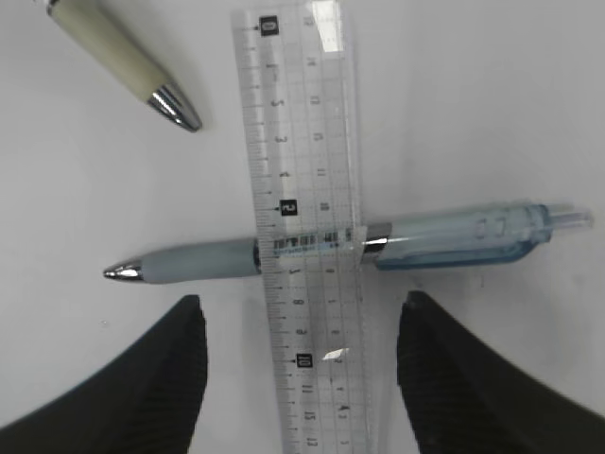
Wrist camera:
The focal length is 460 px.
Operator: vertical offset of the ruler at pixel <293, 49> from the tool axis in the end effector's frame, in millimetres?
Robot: 60 up
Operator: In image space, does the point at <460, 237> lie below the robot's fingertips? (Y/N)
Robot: N
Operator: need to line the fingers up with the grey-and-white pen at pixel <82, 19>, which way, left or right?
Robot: left
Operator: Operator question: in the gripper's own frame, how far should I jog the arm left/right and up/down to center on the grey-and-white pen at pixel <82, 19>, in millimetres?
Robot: 64 left and 67 up
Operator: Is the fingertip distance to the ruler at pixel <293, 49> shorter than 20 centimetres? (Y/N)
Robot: Y
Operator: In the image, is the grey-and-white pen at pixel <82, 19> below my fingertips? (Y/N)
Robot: N
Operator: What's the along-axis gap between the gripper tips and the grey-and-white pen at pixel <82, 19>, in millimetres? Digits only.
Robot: 53
